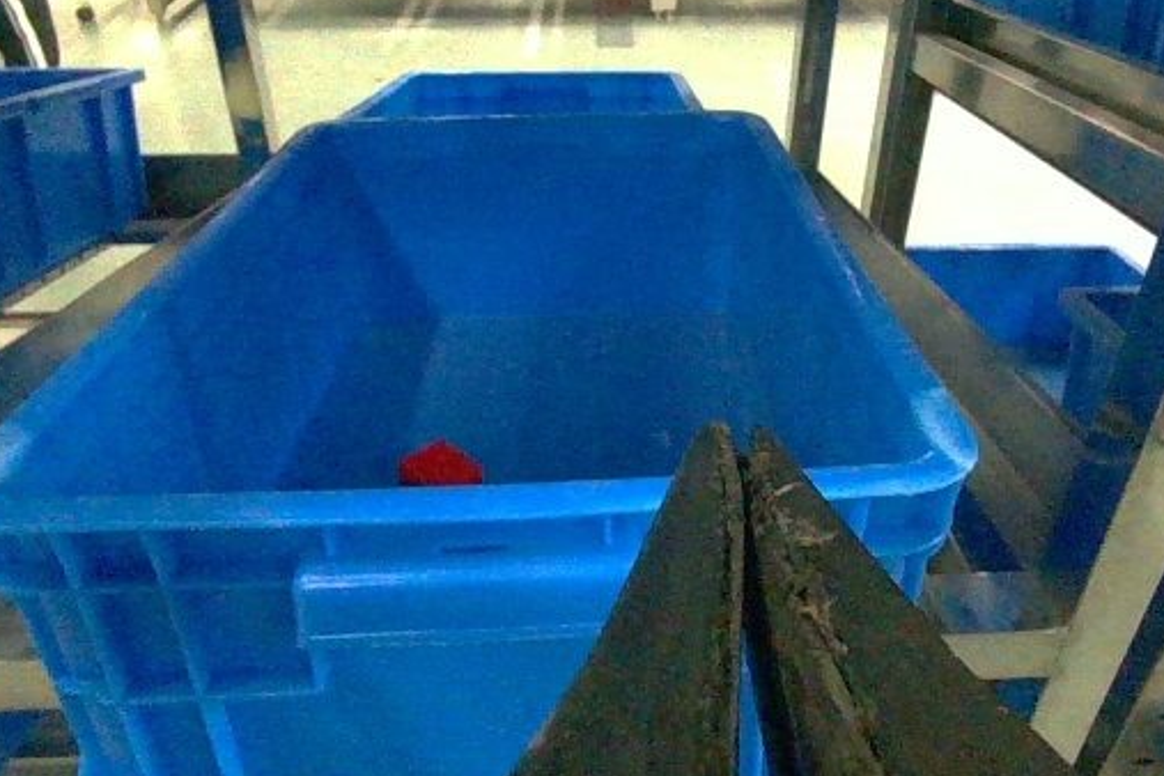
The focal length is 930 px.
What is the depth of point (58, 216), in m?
0.93
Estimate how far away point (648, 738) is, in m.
0.06
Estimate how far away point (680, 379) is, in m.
0.64
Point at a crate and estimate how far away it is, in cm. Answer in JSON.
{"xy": [194, 669], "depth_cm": 29.2}
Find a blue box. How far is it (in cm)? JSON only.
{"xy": [49, 184], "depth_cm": 90.7}
